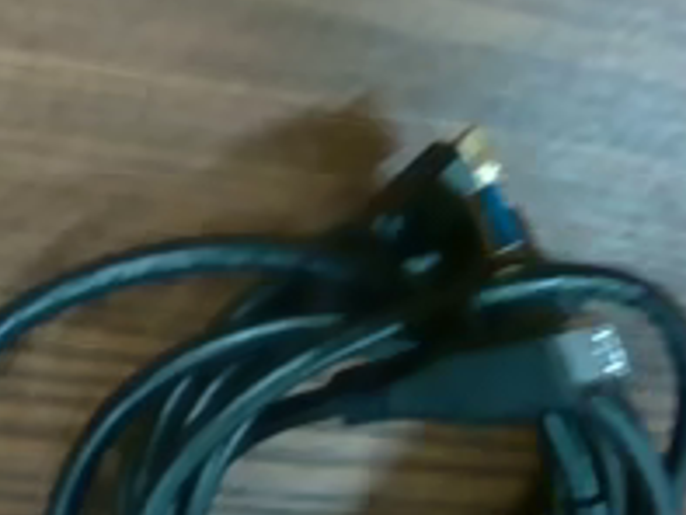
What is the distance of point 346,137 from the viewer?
0.20 meters

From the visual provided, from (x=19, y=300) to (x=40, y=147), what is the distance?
2.6cm

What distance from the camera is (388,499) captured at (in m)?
0.23

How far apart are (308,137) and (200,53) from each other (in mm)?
25

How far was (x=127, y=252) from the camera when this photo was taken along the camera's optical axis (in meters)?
0.18

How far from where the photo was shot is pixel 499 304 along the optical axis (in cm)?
17.4

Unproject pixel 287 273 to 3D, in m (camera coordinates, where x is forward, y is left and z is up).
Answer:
(0.186, 0.010, -0.003)

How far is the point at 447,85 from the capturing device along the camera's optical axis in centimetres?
20.8

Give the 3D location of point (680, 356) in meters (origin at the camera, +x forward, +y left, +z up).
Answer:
(0.213, -0.059, -0.018)

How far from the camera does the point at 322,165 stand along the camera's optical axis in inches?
8.01

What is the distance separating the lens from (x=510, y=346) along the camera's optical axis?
0.542 ft

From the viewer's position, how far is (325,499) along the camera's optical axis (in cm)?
22.6

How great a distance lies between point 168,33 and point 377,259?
50 mm

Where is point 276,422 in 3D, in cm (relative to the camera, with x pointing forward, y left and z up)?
(18.9, 1.1, -2.8)

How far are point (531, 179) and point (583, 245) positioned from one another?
0.76 inches

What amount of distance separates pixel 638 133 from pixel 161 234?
3.68 inches

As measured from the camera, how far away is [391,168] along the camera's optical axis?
0.685ft
